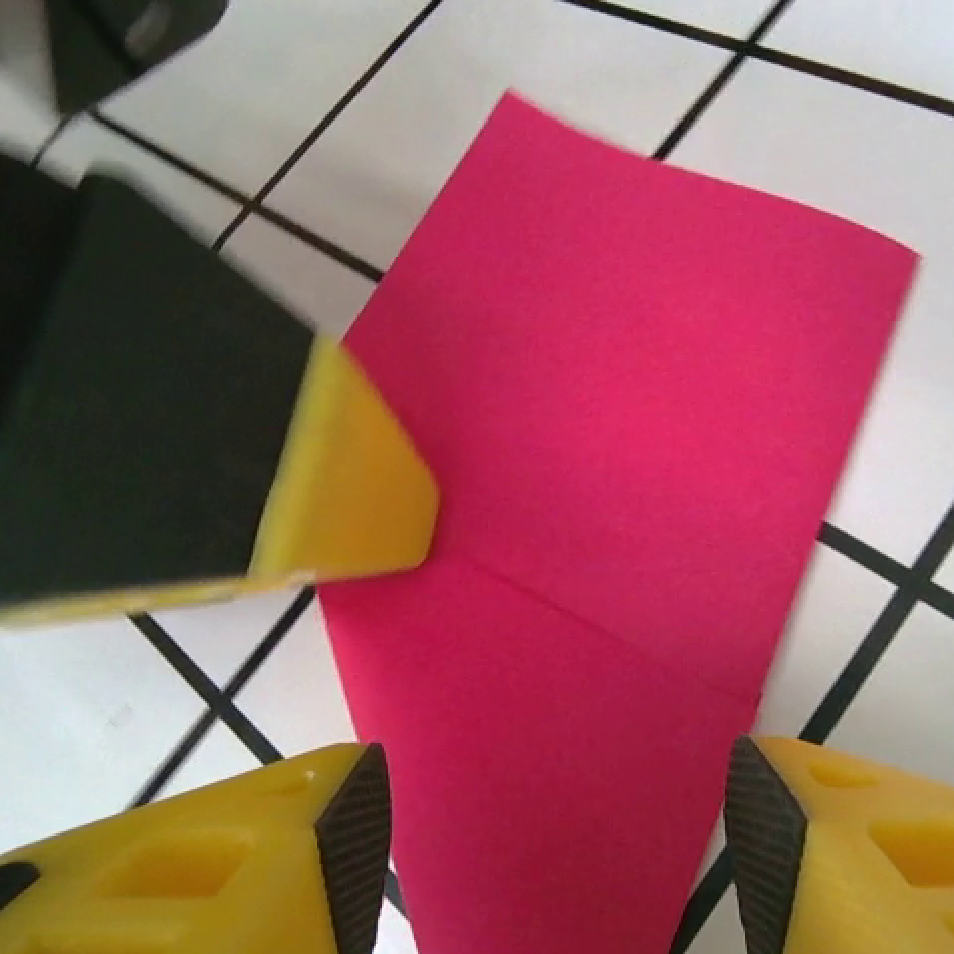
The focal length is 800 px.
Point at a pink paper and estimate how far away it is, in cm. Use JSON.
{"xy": [625, 350], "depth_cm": 17.3}
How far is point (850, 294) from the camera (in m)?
0.16
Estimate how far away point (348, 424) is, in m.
0.11
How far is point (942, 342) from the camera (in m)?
0.16
